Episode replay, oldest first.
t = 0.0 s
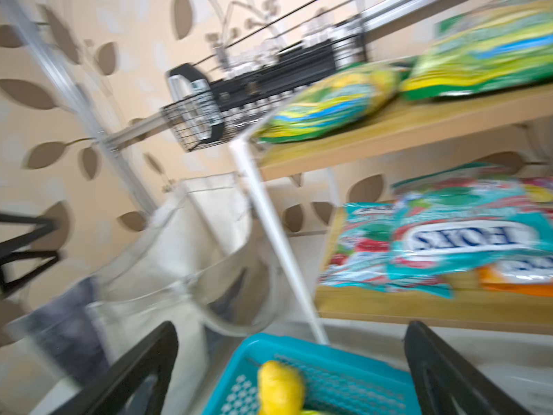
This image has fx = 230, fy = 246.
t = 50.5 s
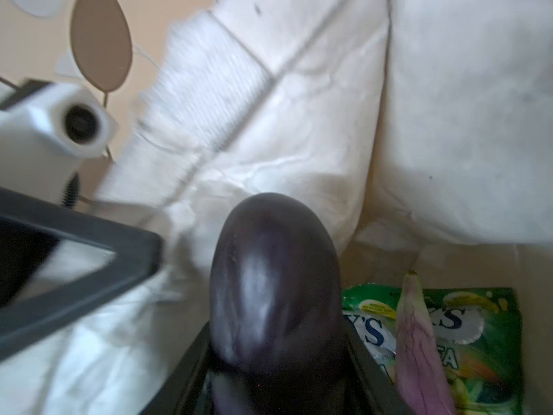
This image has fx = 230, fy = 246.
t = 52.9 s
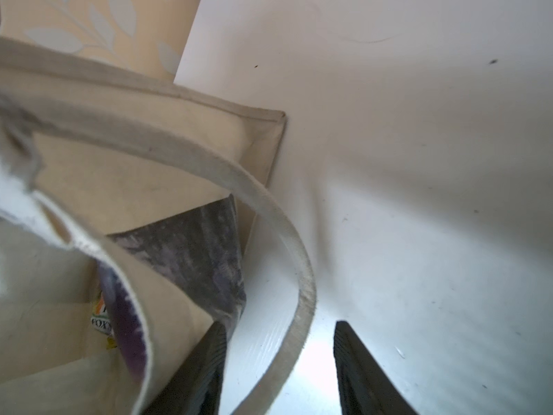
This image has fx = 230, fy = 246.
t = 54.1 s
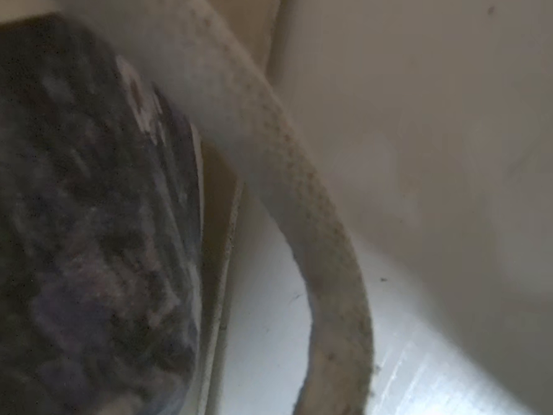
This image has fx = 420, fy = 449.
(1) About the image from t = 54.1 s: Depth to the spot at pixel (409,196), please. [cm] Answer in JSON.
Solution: {"value_cm": 12.8}
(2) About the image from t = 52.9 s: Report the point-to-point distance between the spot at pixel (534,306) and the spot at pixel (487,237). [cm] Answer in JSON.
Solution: {"value_cm": 4.3}
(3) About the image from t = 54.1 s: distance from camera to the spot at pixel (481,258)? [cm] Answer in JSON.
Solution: {"value_cm": 11.4}
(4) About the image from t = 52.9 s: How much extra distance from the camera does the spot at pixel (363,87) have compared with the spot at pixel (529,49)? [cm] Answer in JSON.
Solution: {"value_cm": 6.8}
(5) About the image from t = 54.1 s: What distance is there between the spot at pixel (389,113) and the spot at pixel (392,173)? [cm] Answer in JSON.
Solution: {"value_cm": 1.7}
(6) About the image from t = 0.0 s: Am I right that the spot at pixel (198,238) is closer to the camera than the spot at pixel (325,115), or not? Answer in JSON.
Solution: {"value": false}
